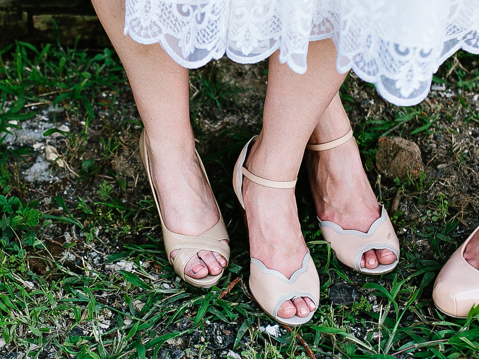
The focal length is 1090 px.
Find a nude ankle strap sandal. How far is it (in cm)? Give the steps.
Pixel: (270, 278)
Edge pixels: (244, 146), (296, 326)
Apparent size = √((296 - 244)² + (326 - 146)²) = 187 px
Physical size ≈ 21.8 cm
Depth = focal length × physical size / apparent size = 1090 × 21.8 / 187 = 127.1 cm
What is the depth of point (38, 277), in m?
1.335
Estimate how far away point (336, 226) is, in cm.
134.8
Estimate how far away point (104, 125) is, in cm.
157.3
